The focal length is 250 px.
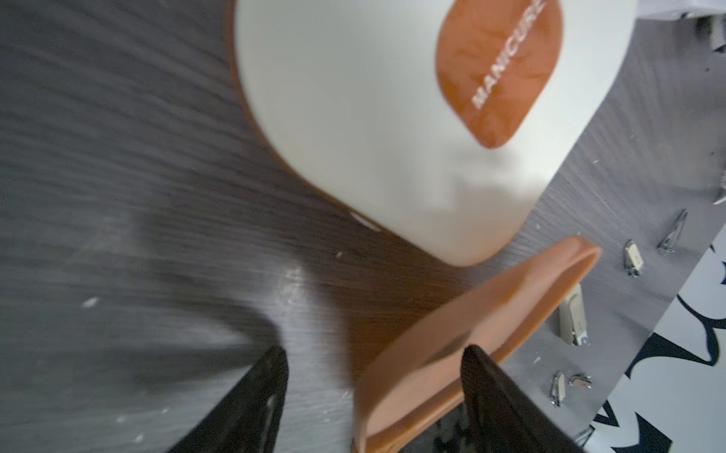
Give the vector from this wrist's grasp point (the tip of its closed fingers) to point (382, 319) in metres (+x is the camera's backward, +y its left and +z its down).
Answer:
(-0.025, -0.006, -0.006)

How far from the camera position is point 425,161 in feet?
0.213

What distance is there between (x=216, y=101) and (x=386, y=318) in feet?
0.340

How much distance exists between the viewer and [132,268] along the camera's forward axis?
0.067m

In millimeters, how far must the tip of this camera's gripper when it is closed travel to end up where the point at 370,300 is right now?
24

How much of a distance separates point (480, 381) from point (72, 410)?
0.394 ft

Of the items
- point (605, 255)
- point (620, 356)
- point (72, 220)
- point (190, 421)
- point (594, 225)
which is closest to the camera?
point (72, 220)

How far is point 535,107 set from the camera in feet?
0.253

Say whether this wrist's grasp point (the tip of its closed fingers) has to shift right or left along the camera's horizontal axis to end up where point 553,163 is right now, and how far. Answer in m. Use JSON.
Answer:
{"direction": "right", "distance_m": 0.066}

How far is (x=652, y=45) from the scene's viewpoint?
14.8 cm

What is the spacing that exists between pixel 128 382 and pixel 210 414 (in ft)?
0.117

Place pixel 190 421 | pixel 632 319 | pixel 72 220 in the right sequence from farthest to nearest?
pixel 632 319 → pixel 190 421 → pixel 72 220

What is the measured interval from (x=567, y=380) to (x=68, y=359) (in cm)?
45.8

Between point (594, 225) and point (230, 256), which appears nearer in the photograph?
point (230, 256)

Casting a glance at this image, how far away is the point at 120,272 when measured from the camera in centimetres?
6.6

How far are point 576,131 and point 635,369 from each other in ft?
2.615

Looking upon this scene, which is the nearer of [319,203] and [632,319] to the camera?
[319,203]

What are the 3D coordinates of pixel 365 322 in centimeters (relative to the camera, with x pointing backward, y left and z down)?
(-11.6, 0.1, 4.4)

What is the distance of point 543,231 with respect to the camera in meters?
0.163

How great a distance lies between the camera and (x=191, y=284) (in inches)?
2.95

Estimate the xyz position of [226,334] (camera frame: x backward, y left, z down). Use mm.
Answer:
(-86, 48, 37)

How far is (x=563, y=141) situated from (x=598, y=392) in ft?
2.031

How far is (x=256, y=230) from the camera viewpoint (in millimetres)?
78

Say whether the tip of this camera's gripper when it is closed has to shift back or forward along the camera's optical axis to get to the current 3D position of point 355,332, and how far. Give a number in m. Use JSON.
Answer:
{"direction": "forward", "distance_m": 0.019}

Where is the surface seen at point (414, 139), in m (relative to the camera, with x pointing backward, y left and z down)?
(-0.062, -0.011, -0.018)

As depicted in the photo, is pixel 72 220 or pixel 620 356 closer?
pixel 72 220

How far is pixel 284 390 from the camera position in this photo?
9.7 centimetres
